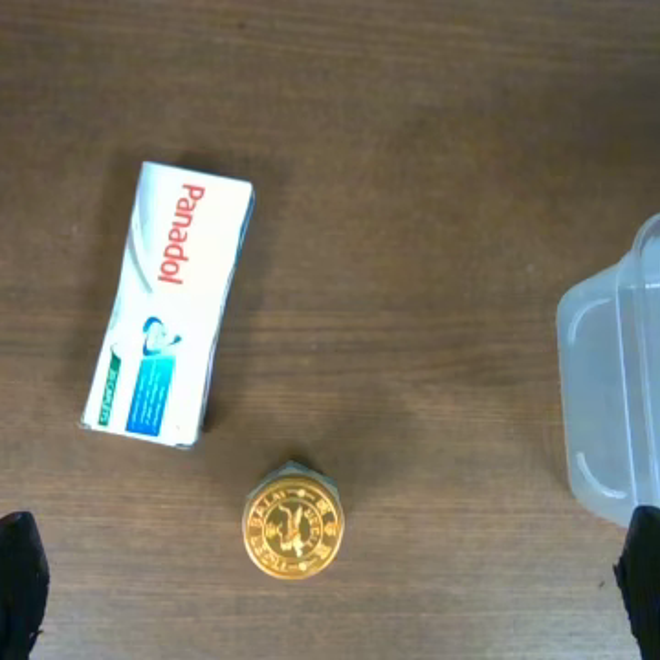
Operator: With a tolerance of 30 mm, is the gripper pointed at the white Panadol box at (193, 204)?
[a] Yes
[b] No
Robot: b
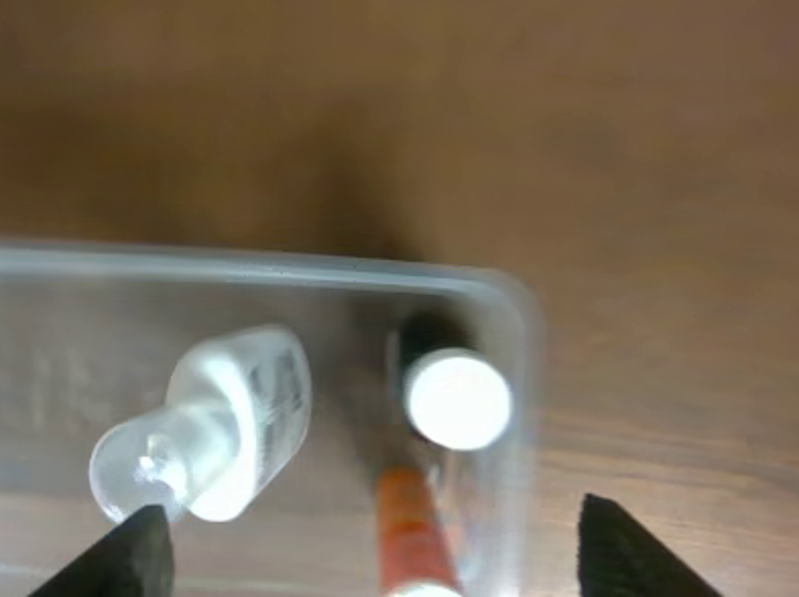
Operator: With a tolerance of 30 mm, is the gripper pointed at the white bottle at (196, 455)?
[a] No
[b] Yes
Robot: a
